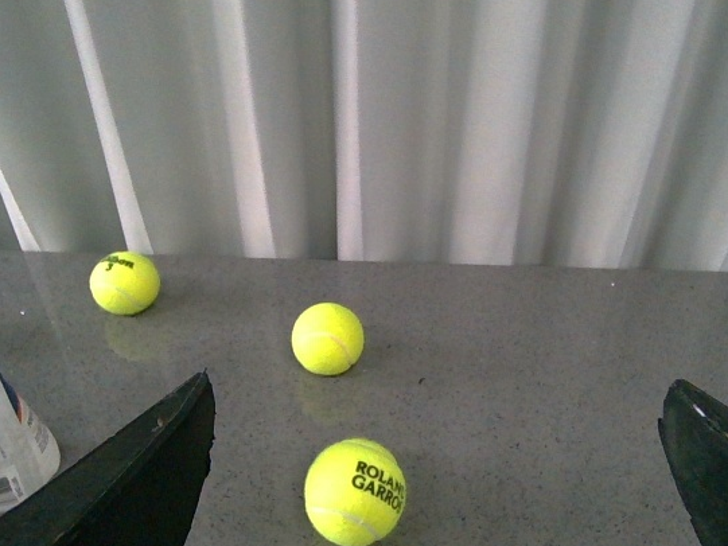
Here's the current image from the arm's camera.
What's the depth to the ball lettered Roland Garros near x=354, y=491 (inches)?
Roughly 13.0 in from the viewpoint.
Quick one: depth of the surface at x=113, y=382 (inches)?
About 20.0 in.
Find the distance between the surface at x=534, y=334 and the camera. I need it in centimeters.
The depth is 57.2 cm.
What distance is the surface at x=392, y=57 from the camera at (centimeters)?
About 59.3 cm from the camera.
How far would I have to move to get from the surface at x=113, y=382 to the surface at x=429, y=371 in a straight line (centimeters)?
roughly 29.8 cm
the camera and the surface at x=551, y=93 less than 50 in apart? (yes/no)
yes
